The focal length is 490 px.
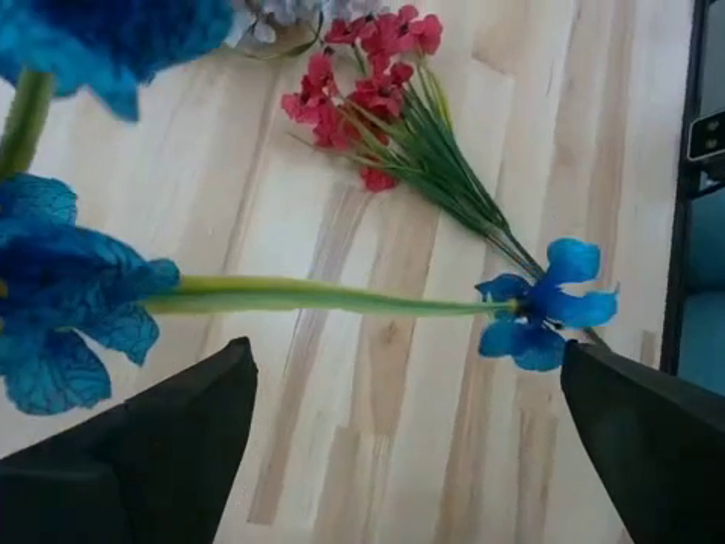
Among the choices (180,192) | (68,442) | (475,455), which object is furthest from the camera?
(475,455)

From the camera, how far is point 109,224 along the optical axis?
1.002 ft

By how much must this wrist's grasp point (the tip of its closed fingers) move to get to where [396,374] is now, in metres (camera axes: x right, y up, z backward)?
(0.013, -0.053, -0.239)

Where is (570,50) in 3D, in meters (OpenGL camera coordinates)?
(0.187, 0.199, -0.437)

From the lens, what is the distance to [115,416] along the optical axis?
70 mm

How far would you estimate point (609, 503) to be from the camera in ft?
1.26

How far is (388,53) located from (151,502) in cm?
34.1

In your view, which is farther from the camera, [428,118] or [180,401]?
[428,118]

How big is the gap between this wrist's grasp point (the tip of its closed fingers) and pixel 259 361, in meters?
0.23

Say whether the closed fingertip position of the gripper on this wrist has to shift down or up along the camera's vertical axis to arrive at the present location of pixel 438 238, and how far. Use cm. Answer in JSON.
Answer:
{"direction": "up", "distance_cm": 4.6}

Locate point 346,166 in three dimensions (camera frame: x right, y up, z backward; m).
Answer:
(-0.011, 0.076, -0.357)

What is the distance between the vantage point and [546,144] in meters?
0.41

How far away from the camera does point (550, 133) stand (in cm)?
41.7

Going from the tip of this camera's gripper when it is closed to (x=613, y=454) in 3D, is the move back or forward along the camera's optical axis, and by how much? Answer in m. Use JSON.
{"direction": "back", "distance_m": 0.022}

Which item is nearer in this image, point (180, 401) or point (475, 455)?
point (180, 401)

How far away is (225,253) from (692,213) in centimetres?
42.4

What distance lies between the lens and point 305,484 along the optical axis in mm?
319

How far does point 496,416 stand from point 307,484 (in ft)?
0.49

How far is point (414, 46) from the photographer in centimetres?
36.7

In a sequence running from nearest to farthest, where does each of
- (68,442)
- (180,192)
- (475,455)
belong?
1. (68,442)
2. (180,192)
3. (475,455)

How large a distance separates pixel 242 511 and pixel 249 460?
3.1cm

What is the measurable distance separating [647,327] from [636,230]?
0.282 ft

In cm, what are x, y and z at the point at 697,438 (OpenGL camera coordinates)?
(4.8, -2.4, -6.8)

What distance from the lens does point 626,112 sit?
1.465 feet

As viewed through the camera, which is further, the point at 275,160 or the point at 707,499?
the point at 275,160

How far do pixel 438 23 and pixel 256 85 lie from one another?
0.488ft

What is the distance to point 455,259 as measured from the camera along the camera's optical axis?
1.225 ft
